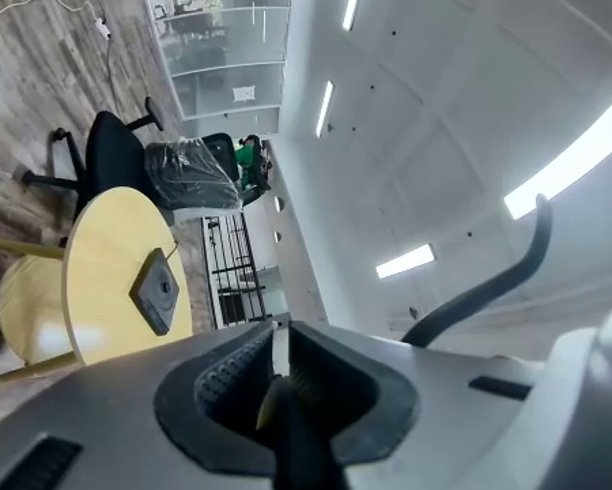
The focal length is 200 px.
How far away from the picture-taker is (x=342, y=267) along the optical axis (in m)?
4.35

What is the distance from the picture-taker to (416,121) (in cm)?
263.0

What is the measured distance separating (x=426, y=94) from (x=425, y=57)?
528 mm

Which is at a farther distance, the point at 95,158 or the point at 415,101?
the point at 415,101

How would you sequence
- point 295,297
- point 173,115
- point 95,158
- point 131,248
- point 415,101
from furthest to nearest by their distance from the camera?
point 295,297 → point 173,115 → point 415,101 → point 95,158 → point 131,248

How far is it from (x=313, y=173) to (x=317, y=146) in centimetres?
91.9

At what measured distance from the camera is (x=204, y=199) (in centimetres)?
108.7

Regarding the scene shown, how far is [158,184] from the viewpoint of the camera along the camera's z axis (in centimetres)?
96.5

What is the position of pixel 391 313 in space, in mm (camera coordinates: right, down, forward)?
(1777, 1443, 4172)

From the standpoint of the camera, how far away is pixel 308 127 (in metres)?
5.08

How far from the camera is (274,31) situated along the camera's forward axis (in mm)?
2588

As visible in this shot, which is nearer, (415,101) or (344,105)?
(415,101)

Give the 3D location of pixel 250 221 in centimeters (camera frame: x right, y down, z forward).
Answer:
(-166.5, -71.1, 604.2)

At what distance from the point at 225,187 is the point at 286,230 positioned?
4734 millimetres

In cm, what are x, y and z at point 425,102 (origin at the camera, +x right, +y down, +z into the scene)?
(176.7, -195.8, 236.6)

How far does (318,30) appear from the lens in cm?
276.3

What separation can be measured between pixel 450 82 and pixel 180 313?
3.45m

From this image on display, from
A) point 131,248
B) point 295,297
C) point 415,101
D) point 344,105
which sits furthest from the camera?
point 295,297

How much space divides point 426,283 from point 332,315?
178.4cm

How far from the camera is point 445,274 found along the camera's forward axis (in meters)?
2.85

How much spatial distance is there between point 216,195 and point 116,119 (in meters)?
0.68

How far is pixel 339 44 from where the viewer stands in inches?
122.11
